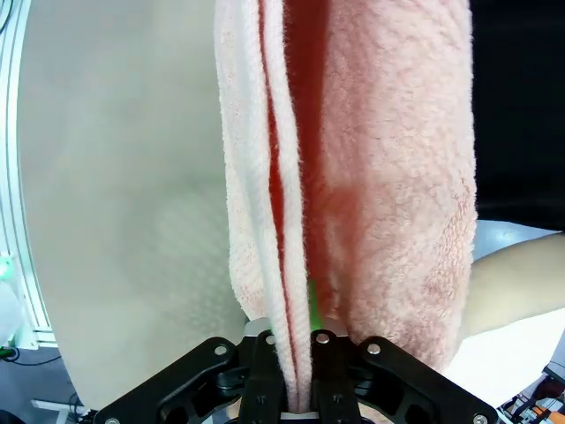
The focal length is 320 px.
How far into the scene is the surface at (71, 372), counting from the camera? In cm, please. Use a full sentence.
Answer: The range from the camera to the surface at (71, 372) is 47.4 cm.
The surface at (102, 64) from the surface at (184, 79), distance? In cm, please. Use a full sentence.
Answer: The straight-line distance between the surface at (102, 64) and the surface at (184, 79) is 13.0 cm.
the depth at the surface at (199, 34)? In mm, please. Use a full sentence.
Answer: The surface at (199, 34) has a depth from the camera of 410 mm.
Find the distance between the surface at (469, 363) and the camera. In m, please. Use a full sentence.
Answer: The surface at (469, 363) lies at roughly 0.796 m from the camera.
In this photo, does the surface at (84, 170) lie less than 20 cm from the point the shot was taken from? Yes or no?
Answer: no
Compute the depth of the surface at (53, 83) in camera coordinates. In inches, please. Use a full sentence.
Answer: From where the picture was taken, the surface at (53, 83) is about 14.3 in away.
